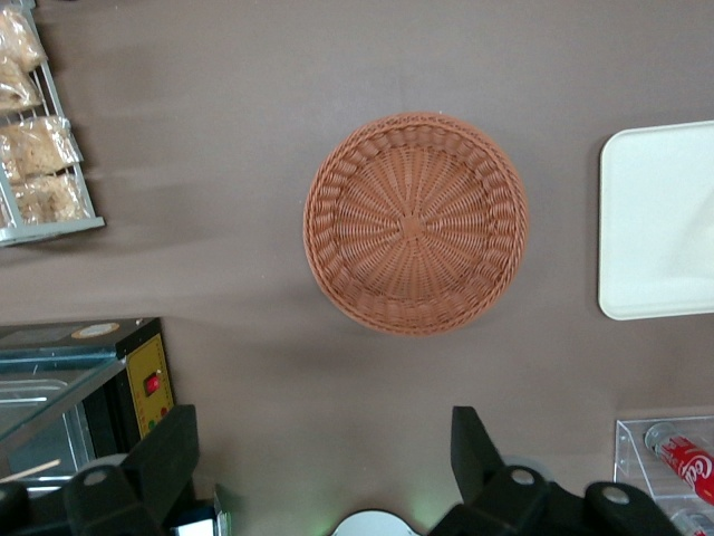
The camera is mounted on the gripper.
So how far away from us is the tray at x=658, y=223 in this picture? In cm, please. Just the number. Write null for anything that's not in the picture.
60.2
I want to know how far the spot at x=326, y=183 is from the camera. In cm, please. Just the number.
56.8
What's the range from the camera to the spot at x=301, y=240? In cm, please. Just the number.
63.5
Which is farther away in this picture, the spot at x=272, y=467 or the reddish-brown wicker basket? Write null for anything that's not in the picture.
spot at x=272, y=467
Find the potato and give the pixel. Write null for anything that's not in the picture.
null
